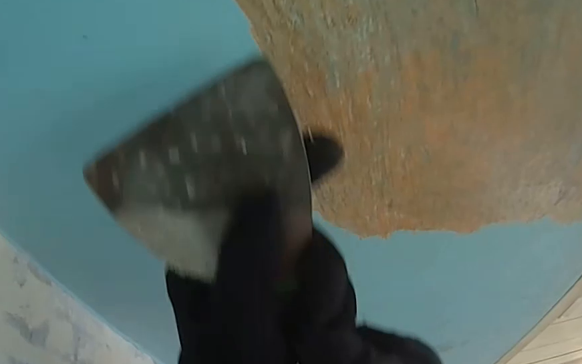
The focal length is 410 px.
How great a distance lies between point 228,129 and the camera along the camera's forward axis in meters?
0.18

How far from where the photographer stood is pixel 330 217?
30.2 cm

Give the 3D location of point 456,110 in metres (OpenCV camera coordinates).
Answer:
(0.099, -0.044, 0.231)

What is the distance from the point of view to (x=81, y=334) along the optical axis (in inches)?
15.26

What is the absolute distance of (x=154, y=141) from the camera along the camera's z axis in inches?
6.93

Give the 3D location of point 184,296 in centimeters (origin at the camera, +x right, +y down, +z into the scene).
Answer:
(-5.2, 5.6, 19.3)

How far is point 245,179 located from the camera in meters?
0.18

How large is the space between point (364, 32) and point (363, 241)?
18.7 centimetres

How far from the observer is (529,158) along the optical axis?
26.3cm

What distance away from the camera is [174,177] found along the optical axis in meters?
0.18

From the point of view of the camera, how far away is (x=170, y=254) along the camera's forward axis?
18.8 centimetres

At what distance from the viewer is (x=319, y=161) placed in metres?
0.19

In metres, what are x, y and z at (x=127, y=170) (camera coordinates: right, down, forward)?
(-0.074, -0.006, 0.177)
